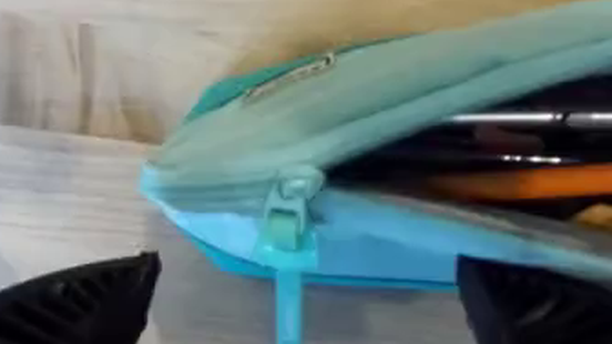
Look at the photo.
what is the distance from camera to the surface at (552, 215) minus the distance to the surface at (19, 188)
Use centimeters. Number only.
-5.7
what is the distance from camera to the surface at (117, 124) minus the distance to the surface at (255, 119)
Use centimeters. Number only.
6.0
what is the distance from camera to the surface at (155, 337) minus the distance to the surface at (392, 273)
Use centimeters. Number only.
4.0
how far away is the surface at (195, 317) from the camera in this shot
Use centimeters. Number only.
28.0
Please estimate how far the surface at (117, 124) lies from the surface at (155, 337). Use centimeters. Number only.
9.2
